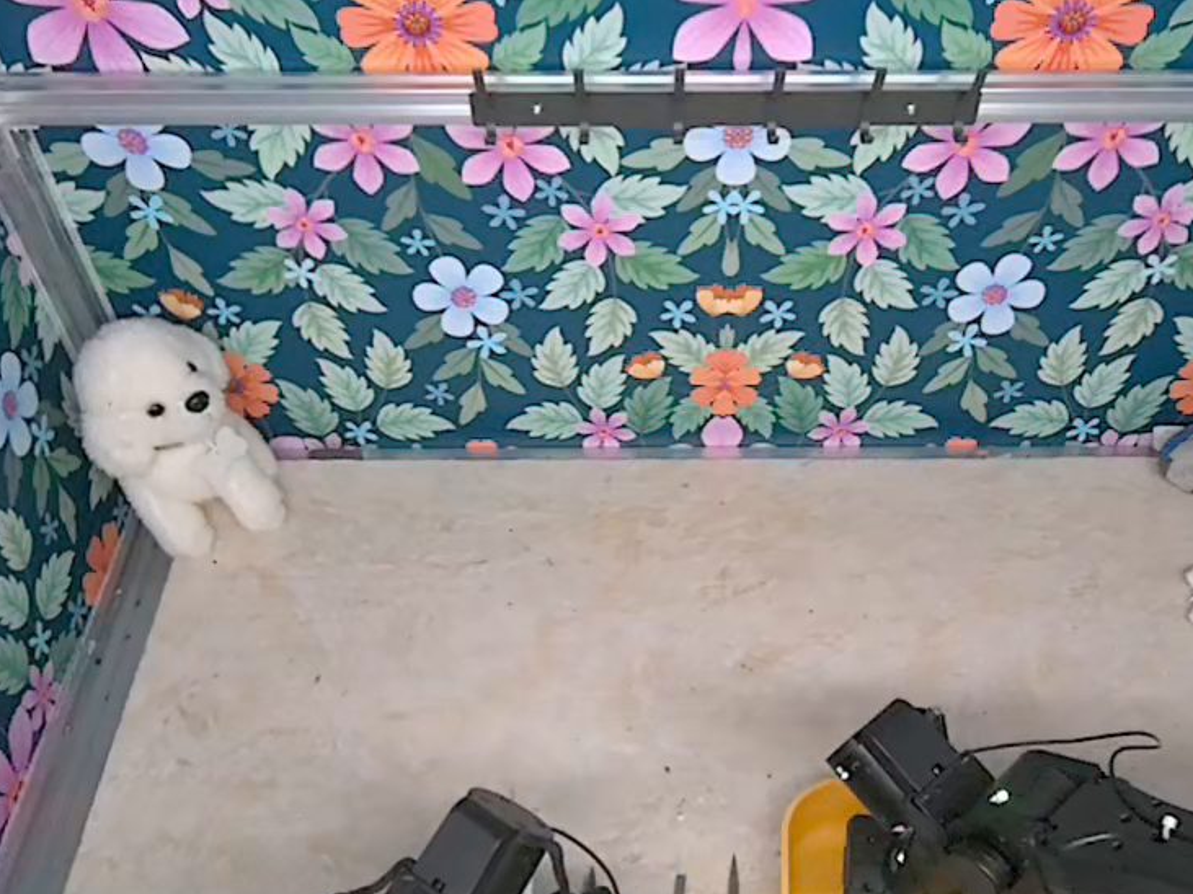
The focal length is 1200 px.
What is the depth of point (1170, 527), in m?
1.184
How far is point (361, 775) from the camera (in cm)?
100.5
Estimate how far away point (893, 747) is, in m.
0.702
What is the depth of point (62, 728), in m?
1.087
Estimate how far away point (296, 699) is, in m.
1.058
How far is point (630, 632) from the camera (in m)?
1.094
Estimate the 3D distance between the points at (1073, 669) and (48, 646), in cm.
93.1
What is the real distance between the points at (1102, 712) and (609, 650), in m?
0.435
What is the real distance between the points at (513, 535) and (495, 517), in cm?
3.2
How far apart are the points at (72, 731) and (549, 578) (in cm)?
45.4
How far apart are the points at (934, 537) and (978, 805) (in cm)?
55.6
